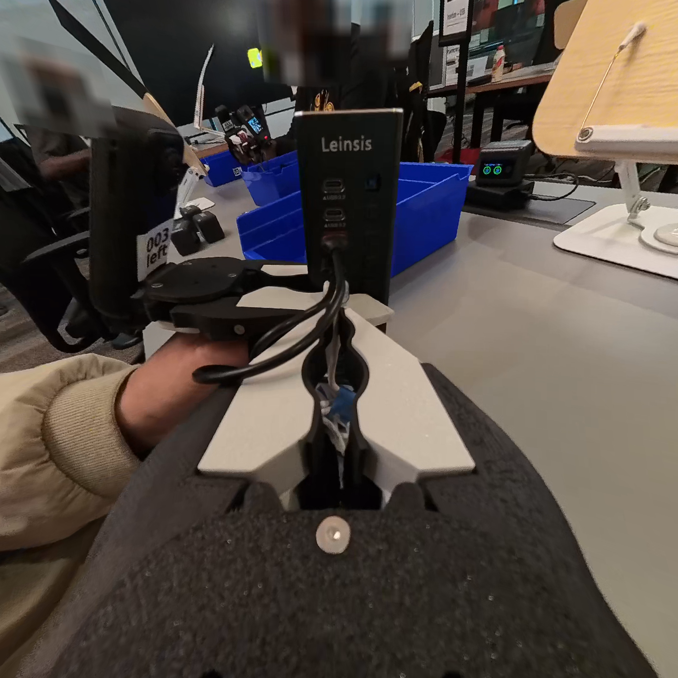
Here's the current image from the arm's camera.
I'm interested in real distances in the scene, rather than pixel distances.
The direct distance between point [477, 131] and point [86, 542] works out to 341.0 cm.
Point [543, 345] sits 27.1 cm from the camera.
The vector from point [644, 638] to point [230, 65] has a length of 419.2 cm.
